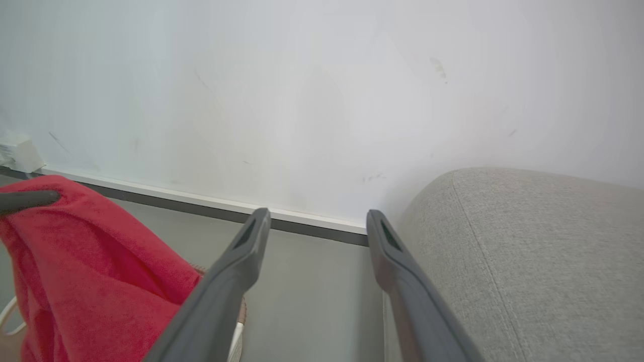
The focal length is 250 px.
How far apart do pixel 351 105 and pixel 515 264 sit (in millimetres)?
351

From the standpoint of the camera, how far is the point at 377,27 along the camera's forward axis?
14.53 inches

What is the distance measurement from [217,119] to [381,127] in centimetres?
33.3

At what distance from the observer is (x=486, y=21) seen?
0.339 m

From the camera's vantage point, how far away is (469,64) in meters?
0.376

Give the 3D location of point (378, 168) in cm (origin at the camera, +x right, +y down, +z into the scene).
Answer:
(12.2, -6.7, 51.2)

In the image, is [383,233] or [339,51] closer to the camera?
[383,233]

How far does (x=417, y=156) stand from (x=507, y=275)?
32.3 centimetres

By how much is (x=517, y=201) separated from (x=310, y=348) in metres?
0.403

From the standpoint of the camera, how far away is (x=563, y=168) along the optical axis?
1.447 feet

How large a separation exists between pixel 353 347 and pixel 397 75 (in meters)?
0.491

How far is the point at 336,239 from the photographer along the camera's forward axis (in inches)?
25.55

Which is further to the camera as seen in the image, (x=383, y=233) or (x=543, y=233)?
(x=543, y=233)

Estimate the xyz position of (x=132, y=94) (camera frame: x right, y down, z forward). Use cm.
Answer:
(-39.7, -22.4, 50.6)

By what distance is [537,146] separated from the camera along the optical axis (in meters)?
0.429

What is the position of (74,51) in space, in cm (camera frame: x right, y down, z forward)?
(-49.9, -30.3, 46.7)

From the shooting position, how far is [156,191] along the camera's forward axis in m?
0.652

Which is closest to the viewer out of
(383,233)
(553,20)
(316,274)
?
(383,233)

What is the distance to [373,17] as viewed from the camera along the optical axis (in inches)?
14.27

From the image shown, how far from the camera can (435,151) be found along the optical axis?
0.470 m

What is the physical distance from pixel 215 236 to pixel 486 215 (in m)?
0.588

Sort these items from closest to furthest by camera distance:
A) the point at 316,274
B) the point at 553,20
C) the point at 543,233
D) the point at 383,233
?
the point at 383,233 → the point at 543,233 → the point at 553,20 → the point at 316,274

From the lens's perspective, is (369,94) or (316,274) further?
(316,274)
